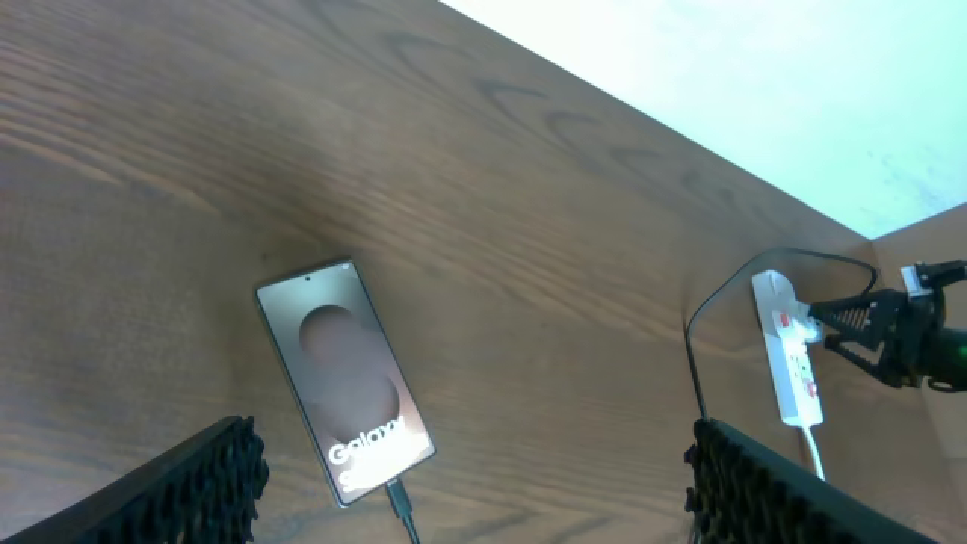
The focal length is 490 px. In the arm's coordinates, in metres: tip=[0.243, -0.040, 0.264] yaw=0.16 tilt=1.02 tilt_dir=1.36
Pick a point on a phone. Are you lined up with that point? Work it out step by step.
Phone: at (354, 398)
Where the gripper would land, going straight down: (264, 492)
Offset right in the image ≈ 0.047 m
Offset up in the image ≈ 0.062 m
Image right, in the arm's axes = (cos(yaw), sin(yaw)) = (cos(0.16), sin(0.16)) = (0.987, 0.159)
Image up, in the arm's axes = (-sin(yaw), cos(yaw)) = (-0.159, 0.987)
Move = offset right × image right + offset up × image up = 0.047 × (0.987, 0.159) + 0.062 × (-0.159, 0.987) = (0.037, 0.069) m
Goal = tip + move = (0.243, -0.040) + (0.037, 0.069) = (0.280, 0.029) m
Length of the move = √(0.037² + 0.069²) = 0.078 m
Lined up (within 0.02 m)? 0.078 ≥ 0.02, so no
